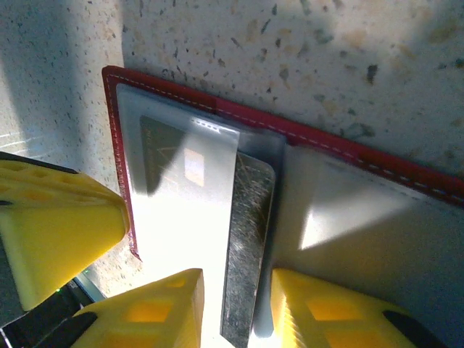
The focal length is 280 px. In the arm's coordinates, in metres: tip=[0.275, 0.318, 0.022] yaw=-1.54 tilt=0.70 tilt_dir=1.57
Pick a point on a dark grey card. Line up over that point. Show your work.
Dark grey card: at (250, 217)
Spot straight below the gripper: (241, 278)
Error right in the picture ≈ 0.003 m
Error up in the picture ≈ 0.026 m
Picture right, in the arm's axes = (cos(yaw), sin(yaw)) = (cos(-1.54), sin(-1.54)) = (0.031, -1.000)
Picture up, in the arm's axes = (-sin(yaw), cos(yaw)) = (1.000, 0.031)
Move = error right × picture right + error up × picture up = 0.003 × (0.031, -1.000) + 0.026 × (1.000, 0.031) = (0.026, -0.002) m
Goal = tip + move = (0.275, 0.318) + (0.026, -0.002) = (0.301, 0.316) m
Distance to move = √(0.026² + (-0.002)²) = 0.026 m
Lined up before moving (within 0.02 m)? 0.026 ≥ 0.02, so no
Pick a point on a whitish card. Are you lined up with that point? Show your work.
Whitish card: at (188, 217)
Spot straight below the gripper: (241, 278)
Error right in the picture ≈ -0.026 m
Error up in the picture ≈ 0.014 m
Picture right, in the arm's axes = (cos(yaw), sin(yaw)) = (cos(-1.54), sin(-1.54)) = (0.031, -1.000)
Picture up, in the arm's axes = (-sin(yaw), cos(yaw)) = (1.000, 0.031)
Move = error right × picture right + error up × picture up = -0.026 × (0.031, -1.000) + 0.014 × (1.000, 0.031) = (0.013, 0.026) m
Goal = tip + move = (0.275, 0.318) + (0.013, 0.026) = (0.288, 0.344) m
Distance to move = √(0.013² + 0.026²) = 0.029 m
Lined up (within 0.02 m)? 0.029 ≥ 0.02, so no
